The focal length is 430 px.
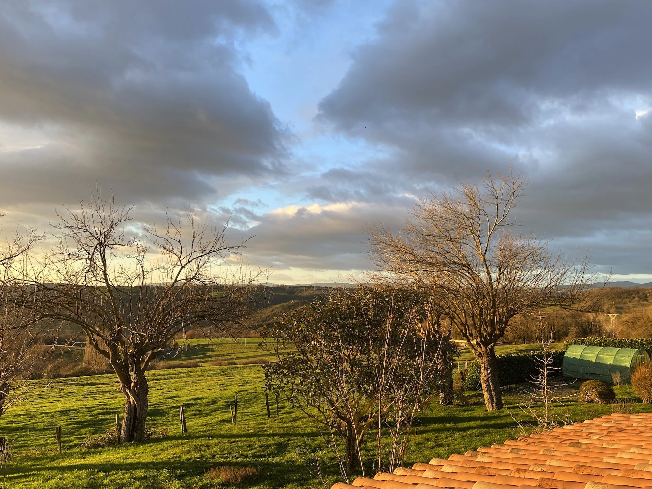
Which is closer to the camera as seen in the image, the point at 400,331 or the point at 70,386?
the point at 400,331

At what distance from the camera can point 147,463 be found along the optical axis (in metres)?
11.0

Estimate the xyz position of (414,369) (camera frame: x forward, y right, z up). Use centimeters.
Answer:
(1017, 212, -300)

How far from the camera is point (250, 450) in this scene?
12.4 metres

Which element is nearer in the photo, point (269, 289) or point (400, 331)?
point (400, 331)

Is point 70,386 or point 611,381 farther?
point 70,386

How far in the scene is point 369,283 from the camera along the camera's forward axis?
1692 centimetres

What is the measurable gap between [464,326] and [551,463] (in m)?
12.7

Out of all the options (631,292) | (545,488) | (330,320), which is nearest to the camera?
(545,488)

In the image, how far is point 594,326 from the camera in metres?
40.8

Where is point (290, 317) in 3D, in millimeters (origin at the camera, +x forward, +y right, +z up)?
(10348, -863, -1765)

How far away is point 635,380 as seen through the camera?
18393 millimetres

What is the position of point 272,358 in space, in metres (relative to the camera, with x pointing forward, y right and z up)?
(45.18, -5.63, -12.13)

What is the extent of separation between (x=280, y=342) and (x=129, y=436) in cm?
741

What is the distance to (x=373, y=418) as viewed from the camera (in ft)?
24.6

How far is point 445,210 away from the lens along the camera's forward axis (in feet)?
55.6

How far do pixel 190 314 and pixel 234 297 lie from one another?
4.85ft

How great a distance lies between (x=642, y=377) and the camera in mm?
17988

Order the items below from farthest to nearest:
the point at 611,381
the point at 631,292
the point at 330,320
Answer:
the point at 631,292
the point at 611,381
the point at 330,320

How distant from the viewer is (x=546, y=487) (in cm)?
330

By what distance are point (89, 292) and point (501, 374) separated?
22.0 m

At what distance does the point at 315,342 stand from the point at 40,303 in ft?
26.6

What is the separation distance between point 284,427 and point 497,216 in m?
11.4
